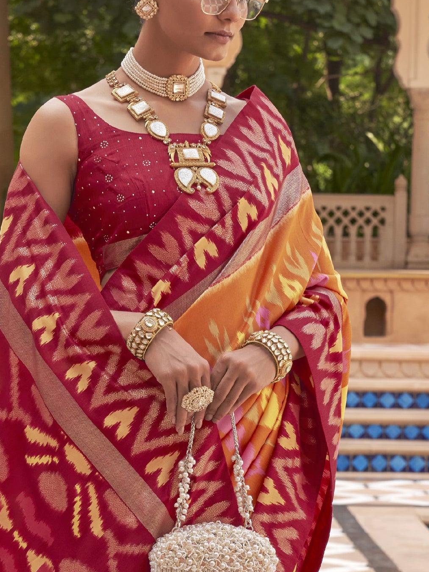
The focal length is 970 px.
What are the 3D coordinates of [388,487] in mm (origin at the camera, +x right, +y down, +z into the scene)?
(802, 929, 4515)

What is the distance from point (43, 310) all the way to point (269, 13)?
9.65 meters

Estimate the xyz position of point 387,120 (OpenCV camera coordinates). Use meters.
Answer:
(2.22, -2.12, 12.52)

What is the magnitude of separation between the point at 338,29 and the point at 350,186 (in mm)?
1690

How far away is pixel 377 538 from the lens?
11.7 feet

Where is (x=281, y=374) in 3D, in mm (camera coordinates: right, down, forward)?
(88, 116, 1277)

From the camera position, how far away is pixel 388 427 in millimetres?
5033

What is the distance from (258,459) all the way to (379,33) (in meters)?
9.92

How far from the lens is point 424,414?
5.13 m

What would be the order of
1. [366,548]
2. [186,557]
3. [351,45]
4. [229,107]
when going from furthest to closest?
[351,45] > [366,548] > [229,107] > [186,557]

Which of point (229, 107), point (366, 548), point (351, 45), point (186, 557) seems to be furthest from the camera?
point (351, 45)

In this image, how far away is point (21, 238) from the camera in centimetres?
128

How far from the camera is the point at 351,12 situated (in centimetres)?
937

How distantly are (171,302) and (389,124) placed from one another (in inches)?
445

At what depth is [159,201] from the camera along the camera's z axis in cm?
129

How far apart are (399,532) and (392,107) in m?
10.2

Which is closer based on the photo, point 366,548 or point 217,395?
point 217,395

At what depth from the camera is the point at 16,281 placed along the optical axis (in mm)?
1278

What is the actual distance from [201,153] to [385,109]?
39.0ft

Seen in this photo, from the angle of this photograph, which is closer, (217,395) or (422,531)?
(217,395)

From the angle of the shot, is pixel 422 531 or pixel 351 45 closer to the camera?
pixel 422 531

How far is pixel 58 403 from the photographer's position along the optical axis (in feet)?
4.15

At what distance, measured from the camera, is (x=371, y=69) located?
13730 mm
